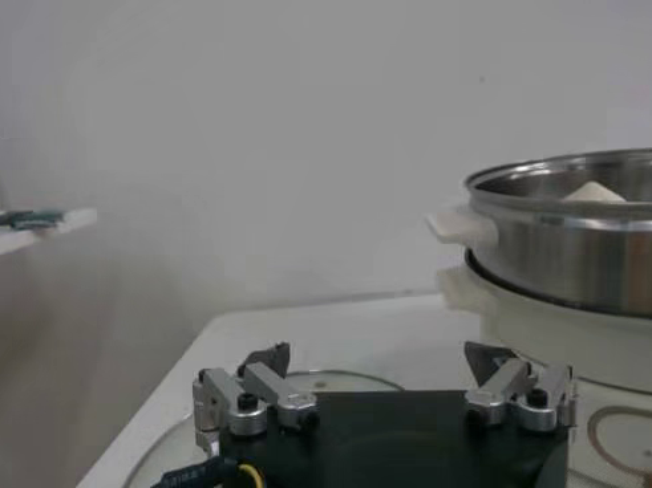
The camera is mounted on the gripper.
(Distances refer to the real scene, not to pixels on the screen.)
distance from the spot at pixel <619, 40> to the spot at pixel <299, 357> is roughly 24.7 inches
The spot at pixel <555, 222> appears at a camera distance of 10.8 inches.
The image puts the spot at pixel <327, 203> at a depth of 27.5 inches.
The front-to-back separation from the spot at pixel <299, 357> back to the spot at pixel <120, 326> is 8.7 inches.
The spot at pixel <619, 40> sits 23.1 inches from the camera.
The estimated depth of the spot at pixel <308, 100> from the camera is 25.9 inches.
